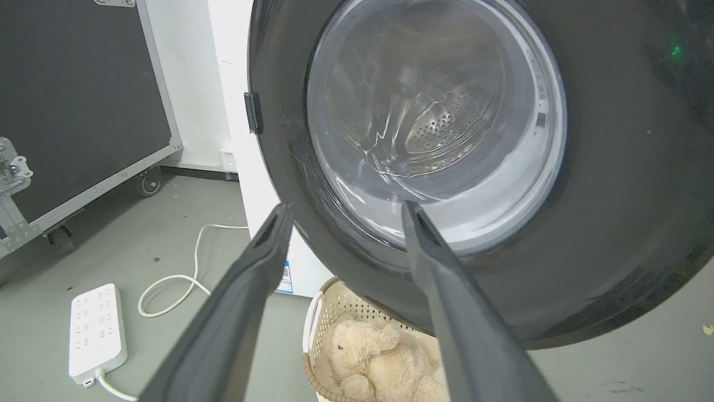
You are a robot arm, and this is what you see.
Q1. Which one is more in the foreground, the spot at pixel (414, 117) or the spot at pixel (502, 75)?
A1. the spot at pixel (502, 75)

Q2. What depth would a depth sensor at the camera report for the spot at pixel (131, 57), in inches?
A2. 33.8 inches

Q3. Need the farther of the spot at pixel (306, 258) and the spot at pixel (242, 75) from the camera.
A3. the spot at pixel (306, 258)

Q4. From the viewpoint of this shot, is the spot at pixel (492, 82) under 6 inches away? Return a boolean.
A4. false

Q5. What is the distance between the spot at pixel (414, 117) and the spot at pixel (242, 75), measured point to point, in inches?
A5. 10.7 inches

Q6. In three-dimensional space, how far apart are the spot at pixel (306, 258) and the spot at pixel (492, 82), in inches?
A6. 18.2 inches

Q7. Determine whether the spot at pixel (387, 57) is positioned at a distance of less than 20 inches from the camera. Return a boolean.
A7. true

